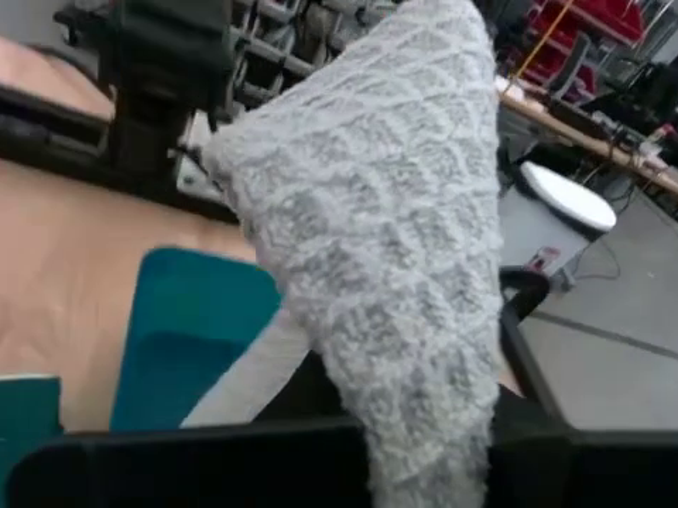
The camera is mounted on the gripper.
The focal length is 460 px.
Q1. camera to the spot at column 650, row 335 distance pls
(1) 5.64 m (2) 2.71 m
A1. (2) 2.71 m

Q2. Is the spot at column 639, row 377 less than 1 m from the camera?
(1) No (2) Yes
A2. (1) No

Q3. Does the spot at column 38, row 416 lie beyond 0.086 m of the camera?
(1) Yes (2) No
A3. (1) Yes

Q4. Measure how much further back the spot at column 622, row 150 is relative to the spot at column 572, row 409.
(1) 0.19 m (2) 0.29 m
A4. (2) 0.29 m

Q5. Any idea how far the spot at column 27, row 117 is from the spot at column 38, row 416?
(1) 0.46 m (2) 0.27 m
A5. (2) 0.27 m

Q6. please estimate depth for the spot at column 27, row 117
(1) 0.80 m (2) 0.36 m (3) 0.24 m (4) 0.54 m
A6. (2) 0.36 m

Q7. Depth of the spot at column 557, row 189 from the viewer?
(1) 0.49 m (2) 1.84 m (3) 0.95 m
A7. (2) 1.84 m

